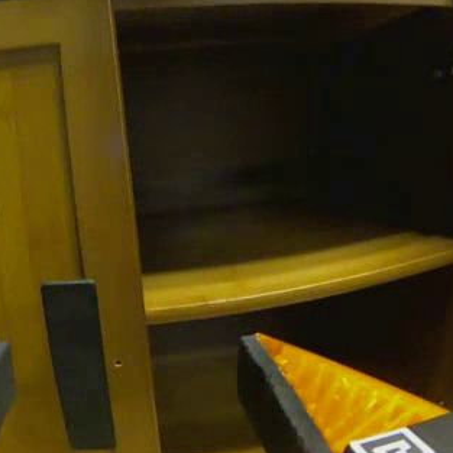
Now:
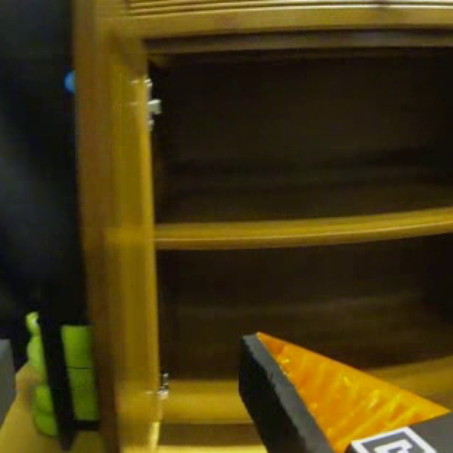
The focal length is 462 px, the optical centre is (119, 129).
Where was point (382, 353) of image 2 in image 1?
[203, 433]
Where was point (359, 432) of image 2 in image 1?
on the gripper
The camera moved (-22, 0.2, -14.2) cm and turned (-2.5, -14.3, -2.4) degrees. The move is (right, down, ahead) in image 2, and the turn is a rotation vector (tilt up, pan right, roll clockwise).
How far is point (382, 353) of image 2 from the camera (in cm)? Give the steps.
Same point in image 1: (203, 433)
Lens distortion: too large to triangulate
Depth: about 55.7 cm
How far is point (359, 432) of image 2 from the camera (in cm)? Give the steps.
Same point in image 1: it moves with the camera, so can't triangulate
Depth: about 7.3 cm
